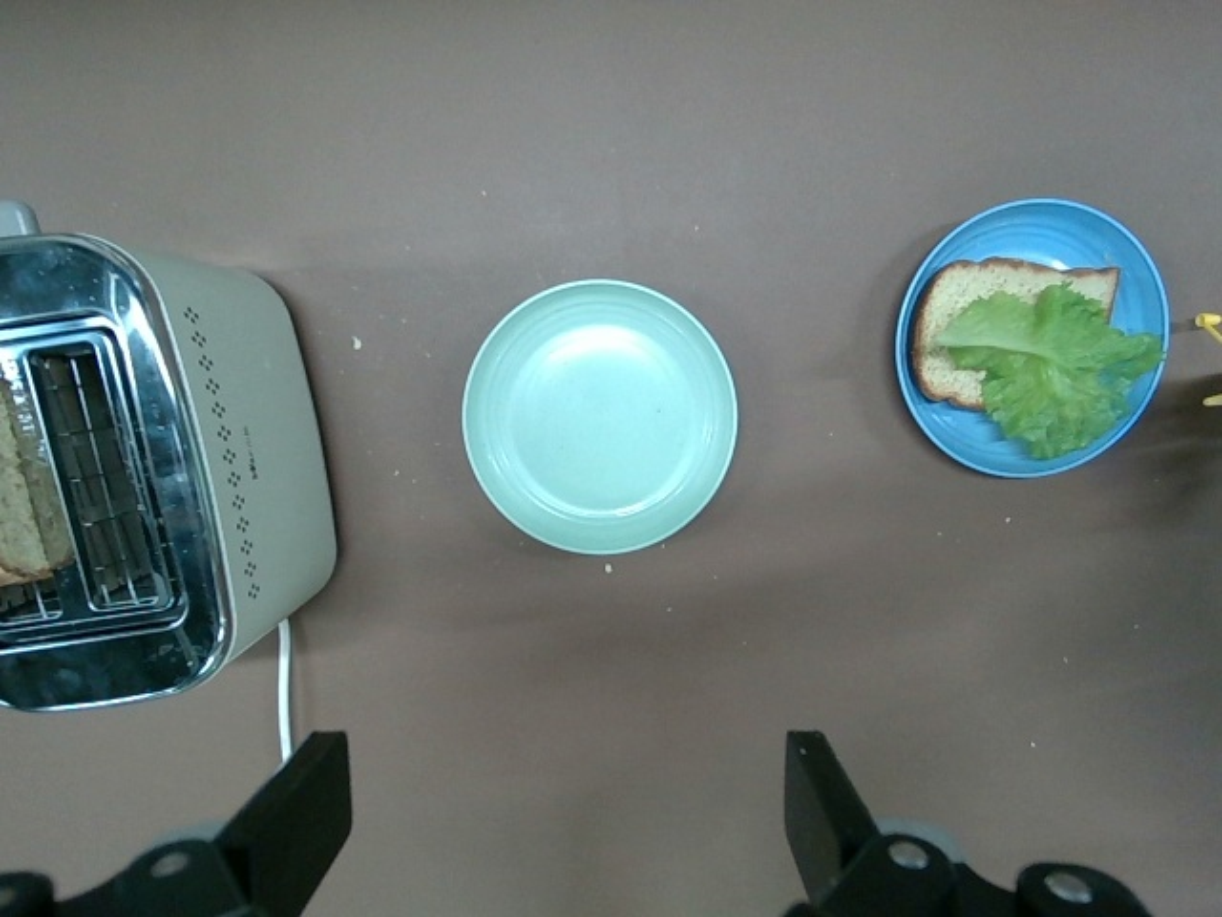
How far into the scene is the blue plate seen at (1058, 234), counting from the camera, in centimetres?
About 53.6 centimetres

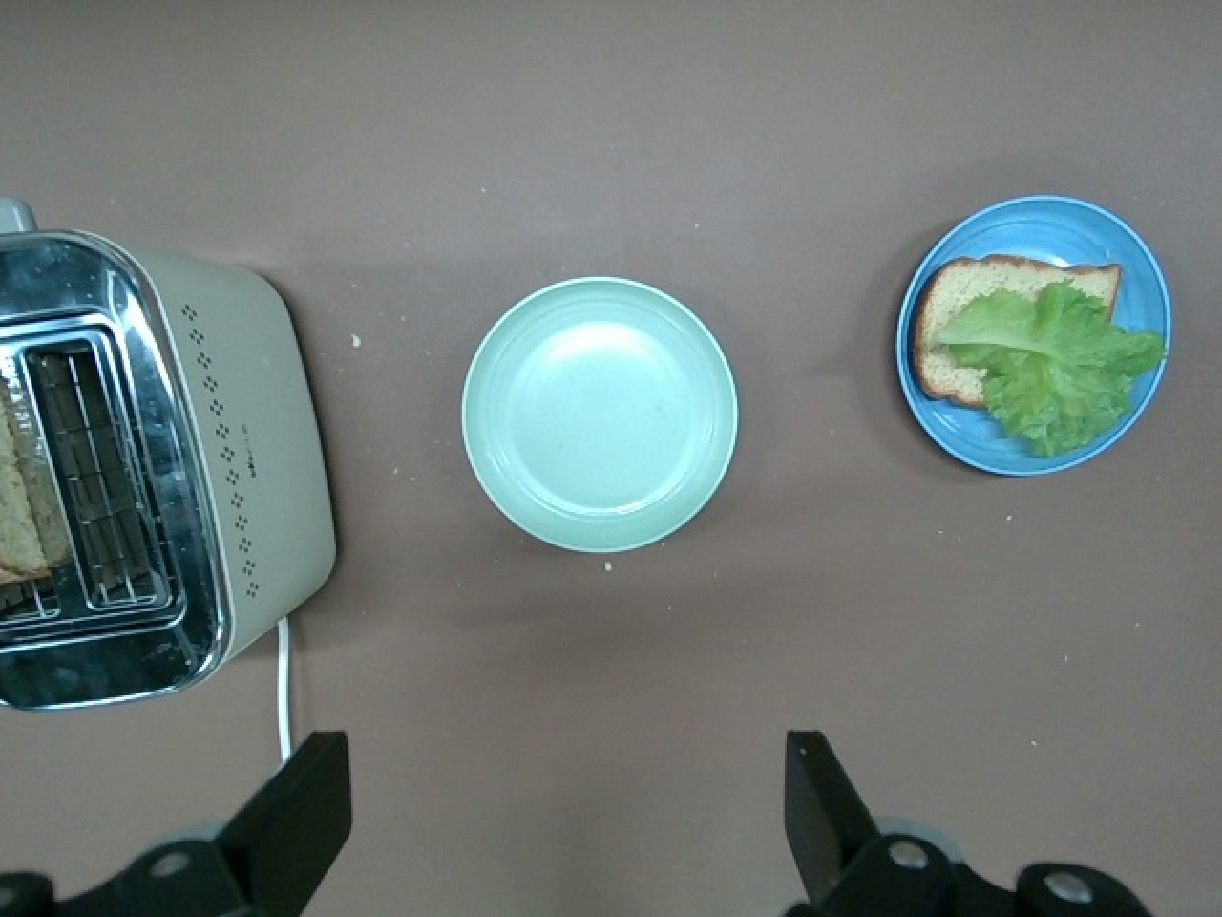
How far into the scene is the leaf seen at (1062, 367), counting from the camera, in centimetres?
About 51.0 centimetres

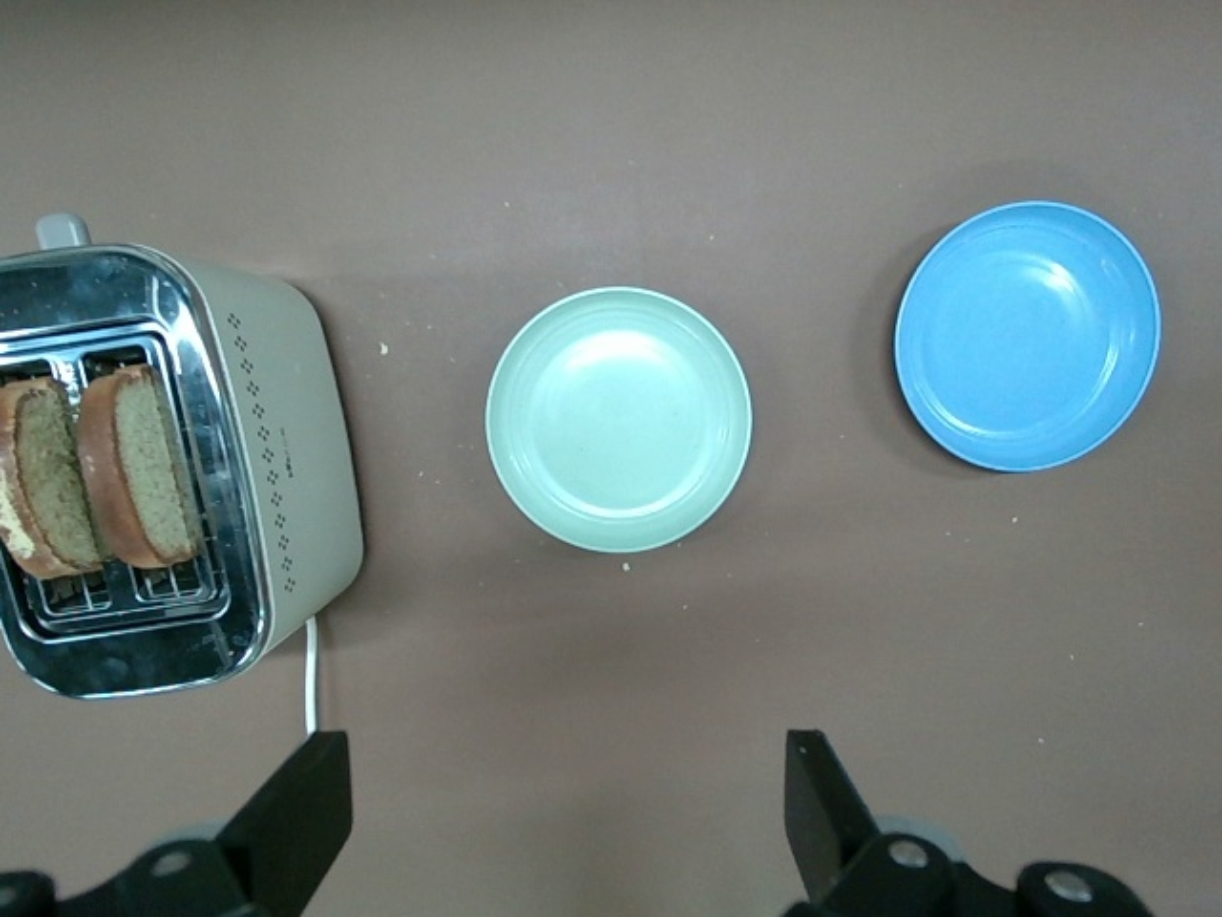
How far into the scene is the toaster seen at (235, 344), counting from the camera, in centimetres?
About 41.8 centimetres

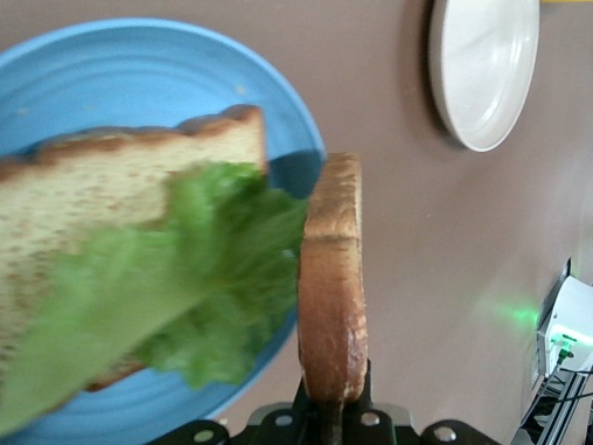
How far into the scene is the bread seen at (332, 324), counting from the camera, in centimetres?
About 12.0 centimetres

